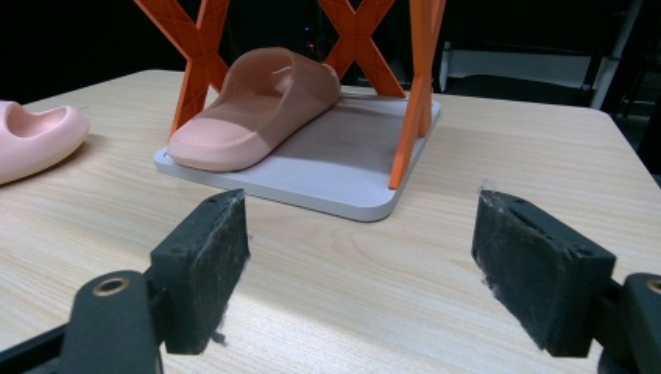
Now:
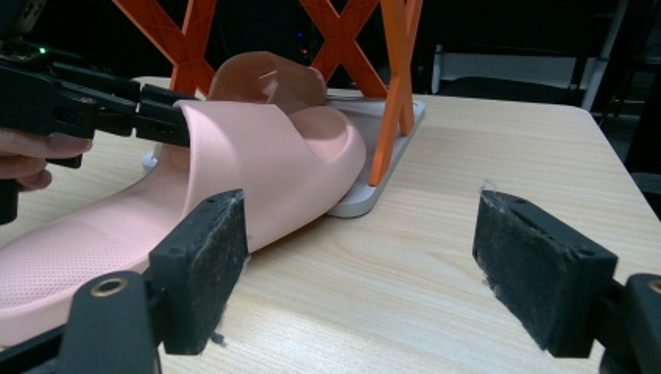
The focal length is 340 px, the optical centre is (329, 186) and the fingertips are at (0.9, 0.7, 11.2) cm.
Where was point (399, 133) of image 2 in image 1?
[417, 134]
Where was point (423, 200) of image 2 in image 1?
[444, 204]
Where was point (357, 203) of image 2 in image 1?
[376, 206]
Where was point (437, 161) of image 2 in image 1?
[455, 163]
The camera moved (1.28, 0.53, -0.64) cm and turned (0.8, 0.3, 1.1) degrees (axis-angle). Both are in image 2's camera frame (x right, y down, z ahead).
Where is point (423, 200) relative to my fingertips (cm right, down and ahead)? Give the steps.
In image 1: (444, 204)
Lens distortion: small
With the camera's turn undone = (444, 204) rotated by (-0.8, -0.3, -1.1) degrees = (442, 207)
Parallax in x = 442 − 423 = 19 px
Pixels from centre = 442 − 329 = 113 px
Depth = (focal length × move right − pixels from centre × move ahead) / parallax = (340 × 1.28 − 113 × (-0.64)) / 19 = (435.2 − (-72.32)) / 19 = 507.52 / 19 = 26.7 cm
Right of the camera = (x − centre x) × depth / focal length = (423 − 329) × 26.7 / 340 = 7.4 cm
Down from the camera = (y − centre y) × depth / focal length = (200 − 186) × 26.7 / 340 = 1.1 cm
From the fingertips = (right, down, depth) − fingertips = (7.4, 1.1, 26.7) − (0.9, 0.7, 11.2) = (6.5, 0.4, 15.5) cm
If I closed now, would that point be between the fingertips? no
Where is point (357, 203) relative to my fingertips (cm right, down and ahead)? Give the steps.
In image 1: (376, 206)
Lens distortion: small
With the camera's turn undone = (376, 206) rotated by (-0.8, -0.3, -1.1) degrees = (375, 210)
Parallax in x = 375 − 357 = 18 px
Pixels from centre = 375 − 329 = 46 px
Depth = (focal length × move right − pixels from centre × move ahead) / parallax = (340 × 1.28 − 46 × (-0.64)) / 18 = (435.2 − (-29.44)) / 18 = 464.64 / 18 = 25.8 cm
Right of the camera = (x − centre x) × depth / focal length = (357 − 329) × 25.8 / 340 = 2.1 cm
Down from the camera = (y − centre y) × depth / focal length = (203 − 186) × 25.8 / 340 = 1.3 cm
From the fingertips = (right, down, depth) − fingertips = (2.1, 1.3, 25.8) − (0.9, 0.7, 11.2) = (1.2, 0.6, 14.6) cm
If I closed now, would that point be between the fingertips? no
